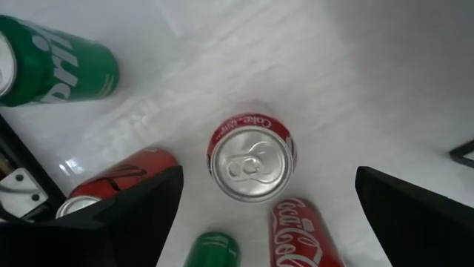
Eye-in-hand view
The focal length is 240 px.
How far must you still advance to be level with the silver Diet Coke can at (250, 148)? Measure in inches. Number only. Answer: 1.9
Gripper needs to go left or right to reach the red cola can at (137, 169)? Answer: left
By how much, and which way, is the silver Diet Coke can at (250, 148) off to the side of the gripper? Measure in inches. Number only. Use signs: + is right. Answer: -0.1
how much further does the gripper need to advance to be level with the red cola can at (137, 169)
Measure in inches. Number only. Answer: 3.7
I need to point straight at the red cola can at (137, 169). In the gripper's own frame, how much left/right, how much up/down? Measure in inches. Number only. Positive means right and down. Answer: [-4.0, 1.8]
